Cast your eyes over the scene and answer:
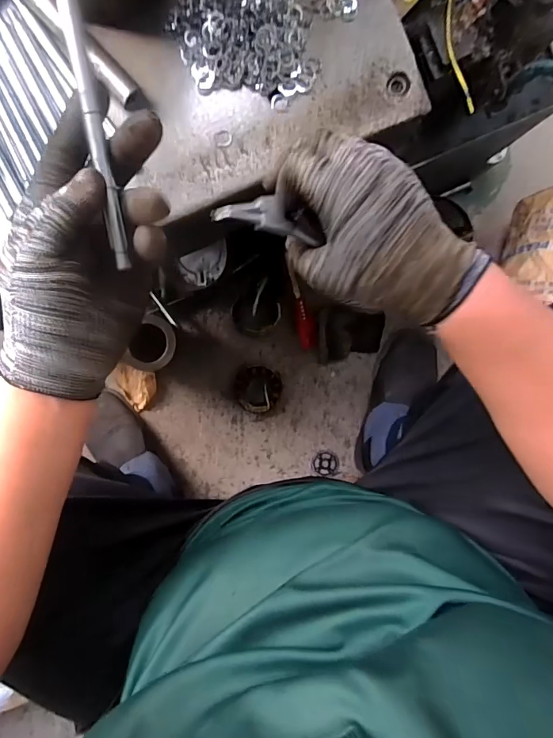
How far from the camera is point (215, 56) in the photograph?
36.5cm

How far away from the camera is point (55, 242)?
231 mm

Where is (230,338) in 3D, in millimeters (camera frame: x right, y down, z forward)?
(-93, -53, 801)

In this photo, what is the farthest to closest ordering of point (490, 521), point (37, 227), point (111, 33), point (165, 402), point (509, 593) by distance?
point (165, 402)
point (490, 521)
point (509, 593)
point (111, 33)
point (37, 227)

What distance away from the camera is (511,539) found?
452 mm

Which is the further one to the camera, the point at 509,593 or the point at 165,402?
the point at 165,402

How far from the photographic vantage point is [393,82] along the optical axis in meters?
0.407

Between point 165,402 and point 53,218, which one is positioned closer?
point 53,218

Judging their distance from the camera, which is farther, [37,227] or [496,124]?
[496,124]

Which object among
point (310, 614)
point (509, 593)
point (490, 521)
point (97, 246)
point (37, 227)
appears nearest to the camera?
point (37, 227)

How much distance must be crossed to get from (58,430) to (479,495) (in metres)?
0.391

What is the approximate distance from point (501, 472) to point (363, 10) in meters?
0.420

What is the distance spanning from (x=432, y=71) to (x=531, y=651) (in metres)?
0.525

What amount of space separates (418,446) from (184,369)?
0.448m

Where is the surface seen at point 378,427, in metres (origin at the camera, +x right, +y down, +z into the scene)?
(0.156, 0.099, 0.769)

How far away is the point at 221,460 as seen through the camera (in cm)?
82.4

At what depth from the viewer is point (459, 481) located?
47.5 cm

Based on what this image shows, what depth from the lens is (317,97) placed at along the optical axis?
0.390 metres

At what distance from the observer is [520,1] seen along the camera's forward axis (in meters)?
0.475

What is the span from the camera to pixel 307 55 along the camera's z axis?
38.4 centimetres

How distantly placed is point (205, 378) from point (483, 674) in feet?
2.078

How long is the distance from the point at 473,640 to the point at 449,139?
563 mm

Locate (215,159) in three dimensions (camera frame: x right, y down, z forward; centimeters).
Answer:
(-5.6, -17.7, 37.8)
